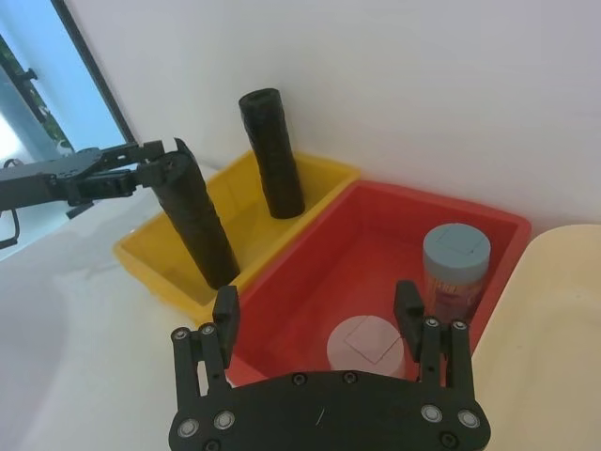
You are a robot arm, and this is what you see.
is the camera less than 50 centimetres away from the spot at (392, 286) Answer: Yep
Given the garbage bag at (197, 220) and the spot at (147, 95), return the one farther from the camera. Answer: The spot at (147, 95)
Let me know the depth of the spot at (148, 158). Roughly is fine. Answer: 34 centimetres
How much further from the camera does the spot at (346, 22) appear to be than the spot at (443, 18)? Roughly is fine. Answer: 5 centimetres
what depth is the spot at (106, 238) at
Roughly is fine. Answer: 53 centimetres
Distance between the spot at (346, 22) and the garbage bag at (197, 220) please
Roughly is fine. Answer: 23 centimetres
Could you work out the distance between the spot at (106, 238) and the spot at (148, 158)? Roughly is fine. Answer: 26 centimetres
